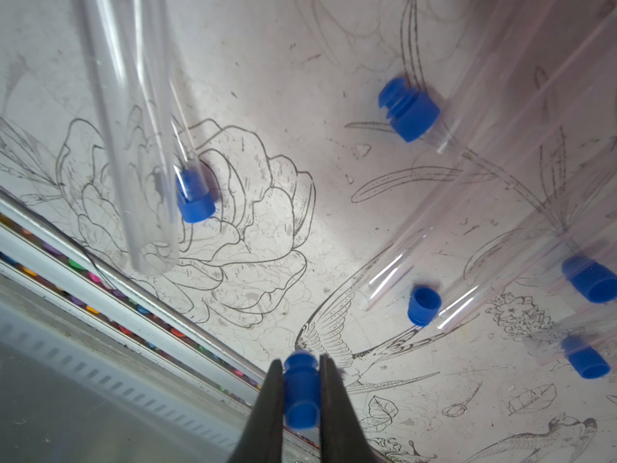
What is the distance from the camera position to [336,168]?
0.397 feet

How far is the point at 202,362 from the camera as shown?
0.679 ft

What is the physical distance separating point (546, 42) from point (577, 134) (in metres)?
0.040

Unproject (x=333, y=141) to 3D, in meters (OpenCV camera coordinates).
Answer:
(0.011, -0.037, 0.115)

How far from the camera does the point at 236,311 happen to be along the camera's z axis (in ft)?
0.573

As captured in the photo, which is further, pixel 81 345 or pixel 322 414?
pixel 81 345

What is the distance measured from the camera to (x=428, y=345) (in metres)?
0.188

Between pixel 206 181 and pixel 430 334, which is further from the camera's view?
pixel 430 334

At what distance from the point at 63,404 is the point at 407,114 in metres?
0.364

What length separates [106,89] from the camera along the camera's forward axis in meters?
0.105

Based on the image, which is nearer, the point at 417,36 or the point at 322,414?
the point at 322,414

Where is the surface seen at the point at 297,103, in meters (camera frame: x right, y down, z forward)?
(-0.005, -0.049, 0.107)

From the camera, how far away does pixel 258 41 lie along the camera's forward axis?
9.6cm

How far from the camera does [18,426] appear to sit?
274 millimetres

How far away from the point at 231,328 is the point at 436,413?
19.7 centimetres

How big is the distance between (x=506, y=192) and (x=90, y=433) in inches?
16.68

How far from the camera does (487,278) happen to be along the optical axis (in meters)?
0.152
